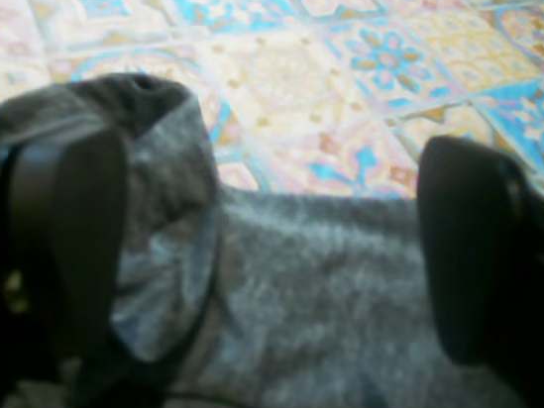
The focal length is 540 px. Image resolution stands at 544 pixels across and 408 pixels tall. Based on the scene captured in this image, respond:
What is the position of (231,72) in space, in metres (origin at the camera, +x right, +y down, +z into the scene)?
(-0.024, -0.078, 0.319)

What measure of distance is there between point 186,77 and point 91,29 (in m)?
0.063

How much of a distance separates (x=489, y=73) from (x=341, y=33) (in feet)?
0.372

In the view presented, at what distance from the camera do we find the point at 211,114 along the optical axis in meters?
0.294

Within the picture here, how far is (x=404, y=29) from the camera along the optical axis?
397mm

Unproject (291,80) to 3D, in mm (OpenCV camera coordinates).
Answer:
(12, -75, 329)

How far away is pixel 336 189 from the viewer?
286mm

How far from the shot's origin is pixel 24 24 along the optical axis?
0.978 feet

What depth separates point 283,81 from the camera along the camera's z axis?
1.072 ft

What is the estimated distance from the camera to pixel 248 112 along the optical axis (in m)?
0.303

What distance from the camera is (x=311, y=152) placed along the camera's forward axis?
0.297m

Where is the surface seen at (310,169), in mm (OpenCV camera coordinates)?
(20, -18, 290)

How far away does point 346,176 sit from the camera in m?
0.294

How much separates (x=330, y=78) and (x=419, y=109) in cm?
6.0

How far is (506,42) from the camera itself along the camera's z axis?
0.426 meters

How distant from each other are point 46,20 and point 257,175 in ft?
0.502
